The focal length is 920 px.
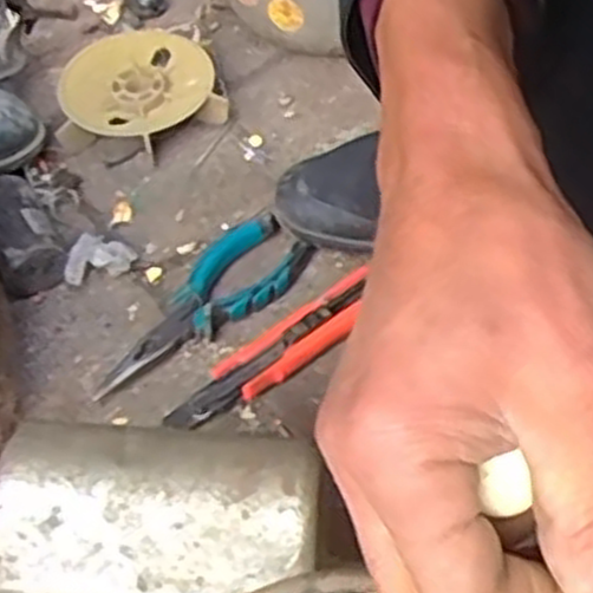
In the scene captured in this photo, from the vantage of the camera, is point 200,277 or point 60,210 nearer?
point 200,277

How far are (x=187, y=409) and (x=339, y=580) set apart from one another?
28.5 cm

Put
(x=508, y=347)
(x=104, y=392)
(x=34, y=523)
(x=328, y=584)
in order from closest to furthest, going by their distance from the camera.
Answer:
(x=508, y=347)
(x=328, y=584)
(x=34, y=523)
(x=104, y=392)

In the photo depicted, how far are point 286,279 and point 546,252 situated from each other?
1.238 feet

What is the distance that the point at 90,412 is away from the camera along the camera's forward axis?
1.823 ft

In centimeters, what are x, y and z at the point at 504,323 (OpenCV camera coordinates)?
(4.9, 0.6, 21.2)

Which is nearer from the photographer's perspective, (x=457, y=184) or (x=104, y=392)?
(x=457, y=184)

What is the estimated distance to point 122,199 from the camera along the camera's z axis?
0.651 metres

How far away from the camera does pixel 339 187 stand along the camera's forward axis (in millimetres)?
601

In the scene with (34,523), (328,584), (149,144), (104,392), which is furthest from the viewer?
(149,144)

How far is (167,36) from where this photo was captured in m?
0.719

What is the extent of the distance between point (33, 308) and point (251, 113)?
0.223 meters

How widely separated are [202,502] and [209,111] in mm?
423

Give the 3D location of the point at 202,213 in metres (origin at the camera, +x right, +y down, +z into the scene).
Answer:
(-0.066, -0.059, 0.646)

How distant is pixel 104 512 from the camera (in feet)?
1.026

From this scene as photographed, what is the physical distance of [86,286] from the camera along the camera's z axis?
60.4 cm

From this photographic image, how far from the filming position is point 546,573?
0.230m

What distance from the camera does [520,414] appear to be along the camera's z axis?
214mm

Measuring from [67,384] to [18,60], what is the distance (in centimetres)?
28.6

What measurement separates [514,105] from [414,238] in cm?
4.8

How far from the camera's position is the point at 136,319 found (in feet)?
1.942

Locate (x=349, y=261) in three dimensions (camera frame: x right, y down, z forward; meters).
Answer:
(0.035, -0.023, 0.607)

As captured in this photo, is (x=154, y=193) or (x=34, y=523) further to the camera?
(x=154, y=193)
